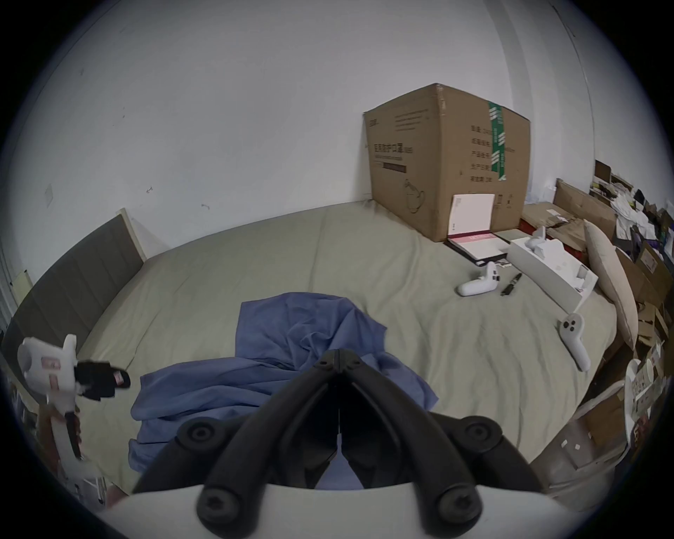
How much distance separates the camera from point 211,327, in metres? 0.389
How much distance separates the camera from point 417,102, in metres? 0.443
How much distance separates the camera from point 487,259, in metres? 0.463
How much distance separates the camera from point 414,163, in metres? 0.594
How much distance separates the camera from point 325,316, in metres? 0.368
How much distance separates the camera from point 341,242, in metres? 0.653
